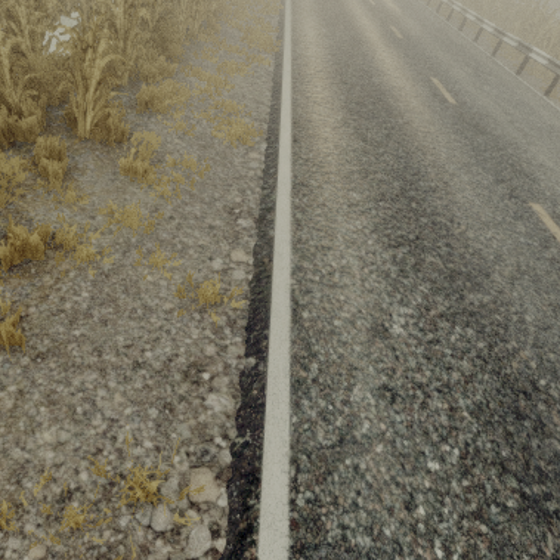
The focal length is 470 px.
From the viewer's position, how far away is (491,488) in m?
3.50

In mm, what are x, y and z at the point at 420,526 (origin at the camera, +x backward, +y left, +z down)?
(-3154, -799, 1440)

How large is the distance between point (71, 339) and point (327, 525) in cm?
214

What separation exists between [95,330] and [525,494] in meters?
3.18

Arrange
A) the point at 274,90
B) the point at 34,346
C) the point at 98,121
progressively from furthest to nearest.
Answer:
the point at 274,90
the point at 98,121
the point at 34,346

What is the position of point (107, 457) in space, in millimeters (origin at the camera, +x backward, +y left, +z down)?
(-2985, 1099, 1105)

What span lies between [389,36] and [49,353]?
14824 mm

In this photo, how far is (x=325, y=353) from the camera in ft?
13.1

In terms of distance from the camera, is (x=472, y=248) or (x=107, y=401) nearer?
(x=107, y=401)

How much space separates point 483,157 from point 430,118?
1449 millimetres

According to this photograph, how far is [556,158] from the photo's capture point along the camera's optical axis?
9274 millimetres

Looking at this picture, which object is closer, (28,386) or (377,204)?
(28,386)

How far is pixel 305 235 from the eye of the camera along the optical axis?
5179mm

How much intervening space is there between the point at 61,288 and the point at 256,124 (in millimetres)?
4691

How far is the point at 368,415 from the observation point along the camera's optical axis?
144 inches

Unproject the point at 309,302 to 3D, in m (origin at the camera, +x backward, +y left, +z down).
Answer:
(-4.40, -0.24, 0.18)

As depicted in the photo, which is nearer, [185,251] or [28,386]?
[28,386]

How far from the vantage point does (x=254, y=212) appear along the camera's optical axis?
5.50m

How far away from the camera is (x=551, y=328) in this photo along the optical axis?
198 inches

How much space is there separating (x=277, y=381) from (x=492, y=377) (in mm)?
1858

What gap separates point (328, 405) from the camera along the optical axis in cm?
362

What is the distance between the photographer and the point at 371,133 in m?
7.87

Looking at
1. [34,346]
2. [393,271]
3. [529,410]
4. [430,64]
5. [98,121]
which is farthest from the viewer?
[430,64]
